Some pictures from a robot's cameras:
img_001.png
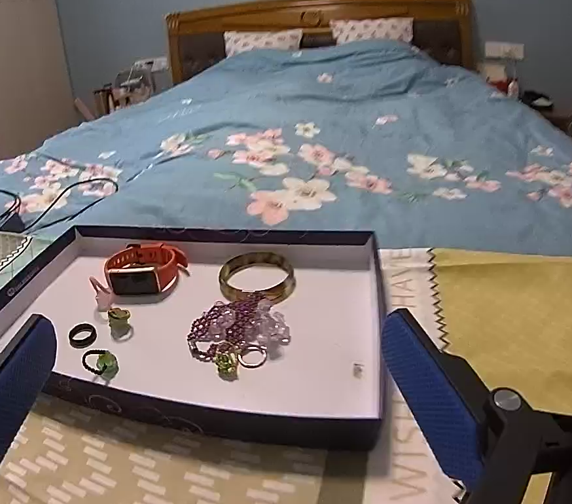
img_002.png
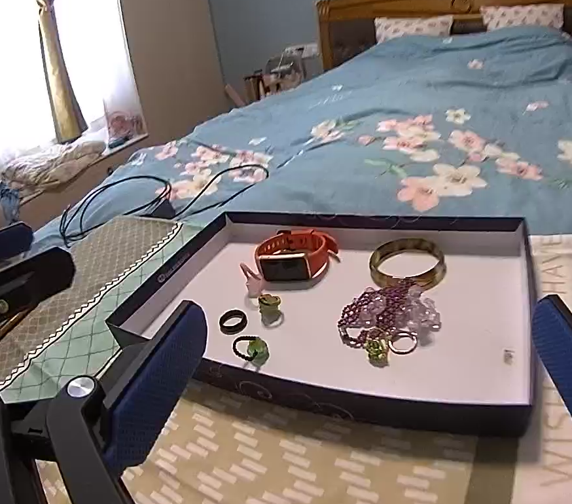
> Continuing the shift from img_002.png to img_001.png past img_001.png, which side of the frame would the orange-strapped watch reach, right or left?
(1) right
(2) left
2
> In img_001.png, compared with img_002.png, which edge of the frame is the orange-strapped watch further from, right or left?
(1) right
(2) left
1
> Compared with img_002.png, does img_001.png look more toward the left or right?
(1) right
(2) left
1
